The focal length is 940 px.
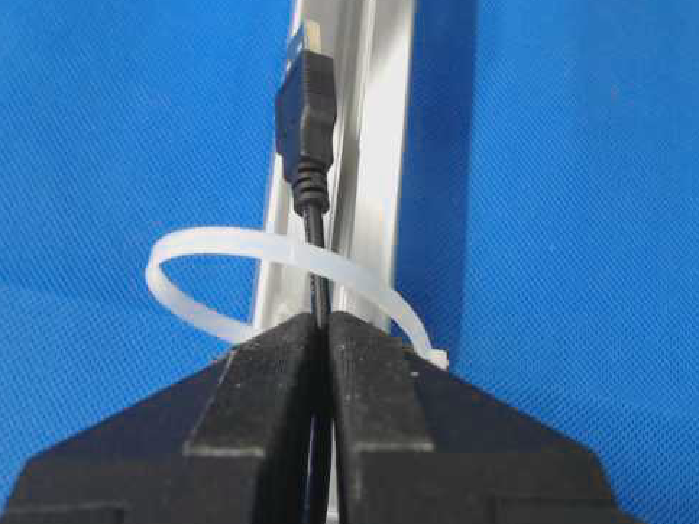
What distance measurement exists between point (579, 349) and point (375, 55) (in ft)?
0.29

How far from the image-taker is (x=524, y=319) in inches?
9.50

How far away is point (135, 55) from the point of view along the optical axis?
0.26 meters

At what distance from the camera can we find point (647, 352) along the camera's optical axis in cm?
24.2

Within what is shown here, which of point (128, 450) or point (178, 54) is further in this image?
point (178, 54)

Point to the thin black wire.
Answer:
(322, 296)

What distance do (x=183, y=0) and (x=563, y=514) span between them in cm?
22.0

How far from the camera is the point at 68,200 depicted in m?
0.24

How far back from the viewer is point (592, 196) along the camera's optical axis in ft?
0.85

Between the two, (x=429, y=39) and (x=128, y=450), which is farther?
(x=429, y=39)

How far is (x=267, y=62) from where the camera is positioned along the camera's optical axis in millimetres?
262

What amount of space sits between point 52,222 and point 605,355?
14.4 centimetres

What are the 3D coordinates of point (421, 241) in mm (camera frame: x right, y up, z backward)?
(19, 5, -247)

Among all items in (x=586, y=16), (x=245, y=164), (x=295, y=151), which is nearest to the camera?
(x=295, y=151)

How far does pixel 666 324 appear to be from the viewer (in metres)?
0.25

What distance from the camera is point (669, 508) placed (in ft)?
0.74

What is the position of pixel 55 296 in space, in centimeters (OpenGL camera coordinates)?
(-7.1, -0.8, -22.6)

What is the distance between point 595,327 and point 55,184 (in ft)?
0.47
